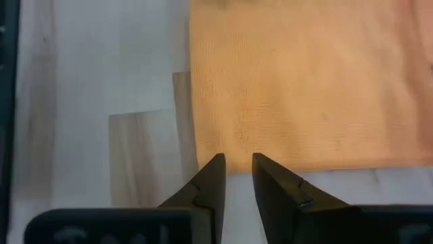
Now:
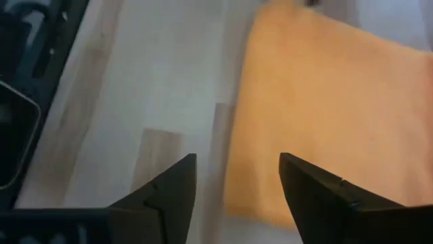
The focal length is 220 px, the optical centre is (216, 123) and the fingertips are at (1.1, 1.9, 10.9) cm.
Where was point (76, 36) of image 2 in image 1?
[18, 46]
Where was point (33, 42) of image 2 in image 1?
out of view
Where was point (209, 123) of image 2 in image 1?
[169, 94]
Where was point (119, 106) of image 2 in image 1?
[78, 101]
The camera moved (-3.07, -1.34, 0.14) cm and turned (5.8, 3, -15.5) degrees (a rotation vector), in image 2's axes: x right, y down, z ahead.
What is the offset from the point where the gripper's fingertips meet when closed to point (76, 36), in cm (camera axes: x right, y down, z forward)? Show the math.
Match in image 1: (18, 46)
Lens distortion: small
With the camera's turn undone = (18, 46) rotated by (-5.8, -3, 15.5) degrees = (31, 16)
Shift in x = 31 - 76 = -45 px
Pixels from centre = 31 - 216 = -185 px
Depth = (focal length × move right - pixels from centre × move ahead) / shift = (220 × (-3.07) - (-185) × 0.14) / (-45) = (-675.4 - (-25.9)) / (-45) = -649.5 / (-45) = 14.4 cm
Right of the camera = (x - centre x) × depth / focal length = (76 - 216) × 14.4 / 220 = -9.2 cm
Down from the camera = (y - centre y) × depth / focal length = (36 - 123) × 14.4 / 220 = -5.7 cm
Offset = (right, down, depth) - fingertips = (-9.2, -5.7, 14.4) - (1.1, 1.9, 10.9) = (-10.3, -7.6, 3.5) cm
Between the fingers? no
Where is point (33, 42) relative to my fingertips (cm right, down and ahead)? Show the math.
Match in image 1: out of view, so can't triangulate
Estimated depth ≈ 12.5 cm
Right of the camera = (x - centre x) × depth / focal length = (33 - 216) × 12.5 / 220 = -10.4 cm
Down from the camera = (y - centre y) × depth / focal length = (42 - 123) × 12.5 / 220 = -4.6 cm
Offset = (right, down, depth) - fingertips = (-10.4, -4.6, 12.5) - (1.1, 1.9, 10.9) = (-11.5, -6.5, 1.6) cm
Between the fingers? no
